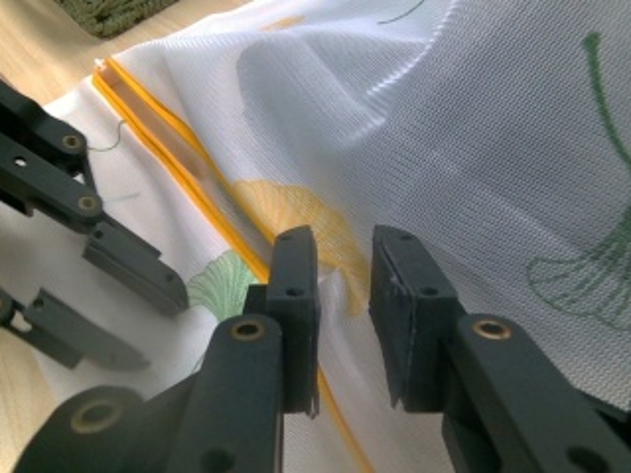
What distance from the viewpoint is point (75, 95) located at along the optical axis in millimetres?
235

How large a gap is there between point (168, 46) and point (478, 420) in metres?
0.221

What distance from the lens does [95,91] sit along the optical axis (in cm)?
23.2

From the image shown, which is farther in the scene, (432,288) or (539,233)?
(539,233)

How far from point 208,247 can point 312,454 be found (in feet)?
0.278

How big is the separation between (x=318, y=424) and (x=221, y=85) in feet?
0.497

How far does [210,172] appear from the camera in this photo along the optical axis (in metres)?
0.191

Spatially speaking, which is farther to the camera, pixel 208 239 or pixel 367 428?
pixel 208 239

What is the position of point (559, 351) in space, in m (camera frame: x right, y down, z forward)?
(0.059, 0.028, 0.105)

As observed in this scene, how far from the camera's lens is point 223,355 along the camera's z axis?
2.50 inches

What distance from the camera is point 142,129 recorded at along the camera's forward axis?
0.211m

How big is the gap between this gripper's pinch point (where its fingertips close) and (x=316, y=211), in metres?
0.057

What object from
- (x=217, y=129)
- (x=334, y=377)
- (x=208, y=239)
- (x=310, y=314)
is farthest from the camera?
(x=217, y=129)

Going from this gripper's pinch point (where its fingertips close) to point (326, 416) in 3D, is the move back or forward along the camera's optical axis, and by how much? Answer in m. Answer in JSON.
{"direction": "forward", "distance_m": 0.025}

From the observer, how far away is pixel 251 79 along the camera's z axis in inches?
7.63

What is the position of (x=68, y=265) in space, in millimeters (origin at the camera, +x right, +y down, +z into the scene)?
(-109, 13, 184)

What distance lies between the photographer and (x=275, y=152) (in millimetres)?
182

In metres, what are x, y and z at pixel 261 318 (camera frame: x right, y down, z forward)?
(-0.009, 0.014, 0.072)

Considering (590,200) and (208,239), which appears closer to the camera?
(590,200)

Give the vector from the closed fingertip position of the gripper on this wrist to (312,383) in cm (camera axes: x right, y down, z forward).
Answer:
(-0.7, 2.0, -3.4)

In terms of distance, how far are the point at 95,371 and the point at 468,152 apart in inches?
6.02

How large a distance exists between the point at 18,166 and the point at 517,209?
0.497 feet

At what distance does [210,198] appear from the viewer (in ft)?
0.601

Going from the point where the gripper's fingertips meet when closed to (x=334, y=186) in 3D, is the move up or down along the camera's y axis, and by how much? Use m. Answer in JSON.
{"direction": "up", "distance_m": 0.026}

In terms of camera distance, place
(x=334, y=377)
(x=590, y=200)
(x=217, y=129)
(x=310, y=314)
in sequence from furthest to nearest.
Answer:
(x=217, y=129) → (x=334, y=377) → (x=590, y=200) → (x=310, y=314)

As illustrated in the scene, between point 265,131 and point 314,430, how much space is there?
0.397ft

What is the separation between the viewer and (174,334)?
161mm
